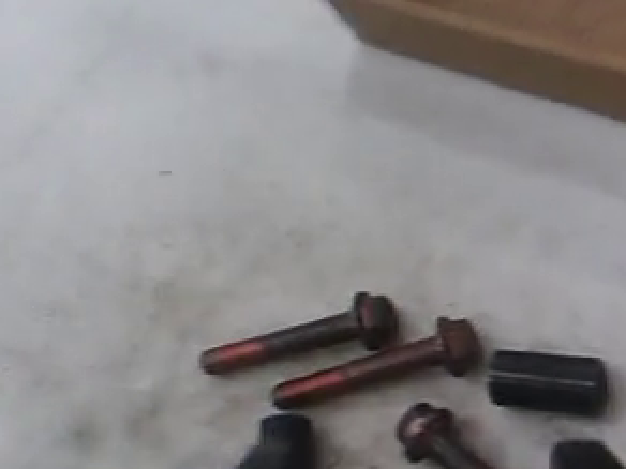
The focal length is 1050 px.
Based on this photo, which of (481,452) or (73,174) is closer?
(481,452)

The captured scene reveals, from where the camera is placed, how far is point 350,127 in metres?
0.406

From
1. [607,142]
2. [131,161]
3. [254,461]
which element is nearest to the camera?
[254,461]

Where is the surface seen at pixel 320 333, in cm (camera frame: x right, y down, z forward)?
(0.3, 3.4, 35.9)

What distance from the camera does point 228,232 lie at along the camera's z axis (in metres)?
0.407

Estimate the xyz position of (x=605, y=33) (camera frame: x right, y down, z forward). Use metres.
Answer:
(0.106, -0.073, 0.373)

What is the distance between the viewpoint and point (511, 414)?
0.325 meters

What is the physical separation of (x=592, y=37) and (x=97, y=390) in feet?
0.733

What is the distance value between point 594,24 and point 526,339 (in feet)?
0.407

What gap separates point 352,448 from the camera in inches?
13.54

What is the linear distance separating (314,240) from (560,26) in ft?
0.399

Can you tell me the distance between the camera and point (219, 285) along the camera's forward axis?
397mm

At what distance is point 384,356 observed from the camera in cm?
34.3

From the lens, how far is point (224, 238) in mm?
407

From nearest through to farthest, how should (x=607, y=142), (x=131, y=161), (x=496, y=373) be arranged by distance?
1. (x=496, y=373)
2. (x=607, y=142)
3. (x=131, y=161)

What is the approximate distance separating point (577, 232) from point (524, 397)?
0.063 metres

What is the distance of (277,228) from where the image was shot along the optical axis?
0.398 metres

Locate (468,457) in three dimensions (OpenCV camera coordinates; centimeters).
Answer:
(4.7, 6.7, 31.5)

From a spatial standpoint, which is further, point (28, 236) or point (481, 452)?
point (28, 236)

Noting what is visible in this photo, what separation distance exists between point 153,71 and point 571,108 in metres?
0.190

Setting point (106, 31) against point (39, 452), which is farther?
point (106, 31)

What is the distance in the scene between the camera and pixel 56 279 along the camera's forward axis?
0.433 metres

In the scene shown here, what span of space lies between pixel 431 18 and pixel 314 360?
12.6 centimetres
